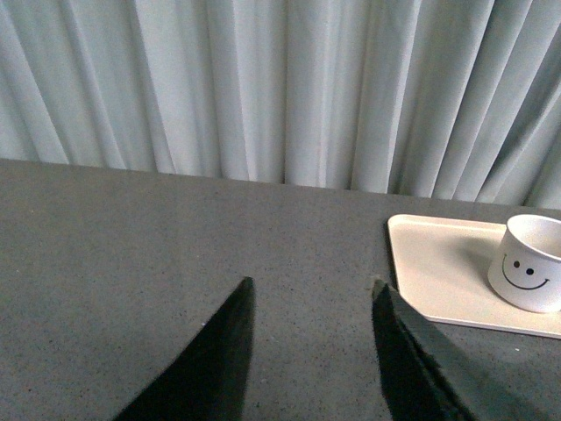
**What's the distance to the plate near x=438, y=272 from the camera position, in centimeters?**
That's 48.2 centimeters.

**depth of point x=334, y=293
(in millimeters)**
Roughly 444 millimeters.

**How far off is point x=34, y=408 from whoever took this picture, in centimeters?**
I'd say 31.1 centimeters.

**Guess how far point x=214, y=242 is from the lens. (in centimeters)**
Close to 53.6 centimeters.

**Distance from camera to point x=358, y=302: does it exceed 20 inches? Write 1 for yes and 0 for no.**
0

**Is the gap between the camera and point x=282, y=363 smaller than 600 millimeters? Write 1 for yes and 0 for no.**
1

